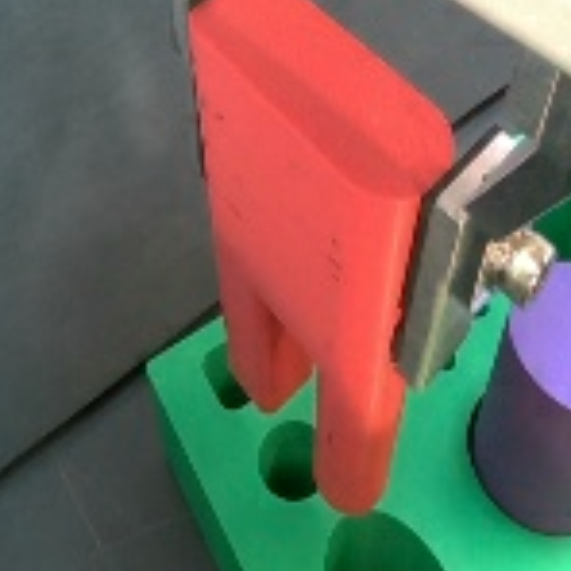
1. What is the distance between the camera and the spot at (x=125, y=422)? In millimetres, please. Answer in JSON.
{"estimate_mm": 292}
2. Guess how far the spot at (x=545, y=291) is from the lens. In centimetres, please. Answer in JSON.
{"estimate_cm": 19.5}
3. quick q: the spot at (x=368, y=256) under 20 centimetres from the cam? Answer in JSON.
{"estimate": true}
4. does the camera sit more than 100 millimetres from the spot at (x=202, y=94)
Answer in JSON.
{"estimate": true}
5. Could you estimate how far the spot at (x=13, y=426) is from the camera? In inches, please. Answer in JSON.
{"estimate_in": 10.8}
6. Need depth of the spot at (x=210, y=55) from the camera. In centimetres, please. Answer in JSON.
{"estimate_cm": 14.5}
